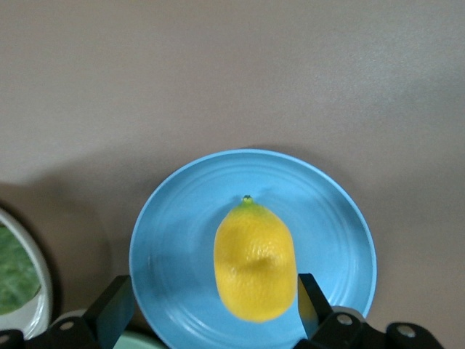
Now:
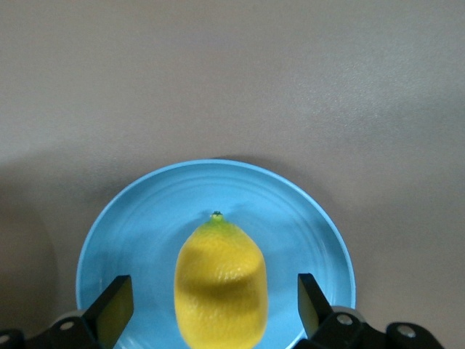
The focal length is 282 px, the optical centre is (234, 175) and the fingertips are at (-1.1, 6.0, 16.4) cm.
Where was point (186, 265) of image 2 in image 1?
[223, 242]
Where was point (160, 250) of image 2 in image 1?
[199, 232]
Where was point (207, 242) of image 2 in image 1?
[240, 221]
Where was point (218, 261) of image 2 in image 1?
[251, 237]
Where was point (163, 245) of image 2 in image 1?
[200, 227]
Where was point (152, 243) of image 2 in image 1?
[190, 226]
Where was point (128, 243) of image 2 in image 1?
[170, 227]
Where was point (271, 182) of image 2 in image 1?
[294, 167]
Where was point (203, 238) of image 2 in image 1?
[237, 218]
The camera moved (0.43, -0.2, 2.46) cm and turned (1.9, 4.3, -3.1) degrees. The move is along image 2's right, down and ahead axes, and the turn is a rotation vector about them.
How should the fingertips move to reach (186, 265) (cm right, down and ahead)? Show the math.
Match in image 1: (223, 242)
Lens distortion: small
With the camera's turn undone = (223, 242) rotated by (-1.9, -4.3, 3.1) degrees = (198, 251)
Parallax in y = 251 - 265 = -14 px
Pixels from centre = 251 - 175 = 76 px
Depth = (focal length · move down - pixels from centre · move ahead) / parallax = (282 · (-0.2) - 76 · 2.46) / (-14) = (-56.4 - 186.96) / (-14) = -243.36 / (-14) = 17.4 cm
Right of the camera = (x - centre x) · depth / focal length = (186 - 234) · 17.4 / 282 = -3.0 cm
Down from the camera = (y - centre y) · depth / focal length = (265 - 175) · 17.4 / 282 = 5.6 cm
Offset = (right, down, depth) - fingertips = (-3.0, 5.6, 17.4) - (-1.1, 6.0, 16.4) = (-1.9, -0.4, 1.0) cm
Would closing now pinch that exact spot? maybe
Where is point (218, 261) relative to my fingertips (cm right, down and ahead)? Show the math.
Match in image 1: (251, 237)
Lens distortion: small
With the camera's turn undone = (251, 237) rotated by (-1.9, -4.3, 3.1) degrees = (226, 247)
Parallax in y = 247 - 261 = -14 px
Pixels from centre = 247 - 175 = 72 px
Depth = (focal length · move down - pixels from centre · move ahead) / parallax = (282 · (-0.2) - 72 · 2.46) / (-14) = (-56.4 - 177.12) / (-14) = -233.52 / (-14) = 16.7 cm
Right of the camera = (x - centre x) · depth / focal length = (218 - 234) · 16.7 / 282 = -0.9 cm
Down from the camera = (y - centre y) · depth / focal length = (261 - 175) · 16.7 / 282 = 5.1 cm
Offset = (right, down, depth) - fingertips = (-0.9, 5.1, 16.7) - (-1.1, 6.0, 16.4) = (0.2, -0.9, 0.3) cm
Would closing now pinch that exact spot? yes
